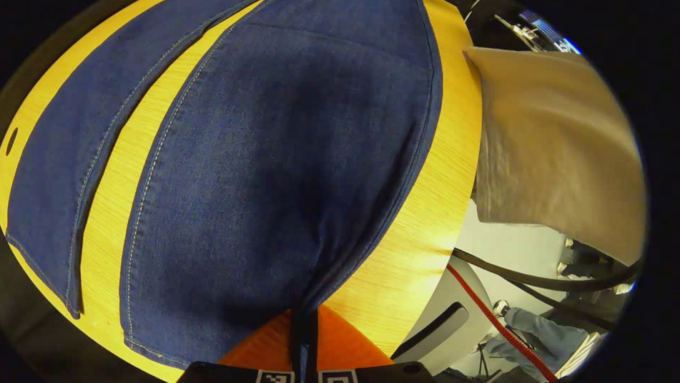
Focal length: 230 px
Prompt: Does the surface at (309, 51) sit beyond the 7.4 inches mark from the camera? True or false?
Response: False.

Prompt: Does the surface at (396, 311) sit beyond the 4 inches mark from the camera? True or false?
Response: True.

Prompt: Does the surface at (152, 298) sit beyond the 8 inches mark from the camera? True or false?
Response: False.

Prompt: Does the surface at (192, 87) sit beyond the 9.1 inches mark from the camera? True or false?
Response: False.

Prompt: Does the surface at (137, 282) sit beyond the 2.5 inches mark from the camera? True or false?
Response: True.

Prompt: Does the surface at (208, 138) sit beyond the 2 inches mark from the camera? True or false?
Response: True.

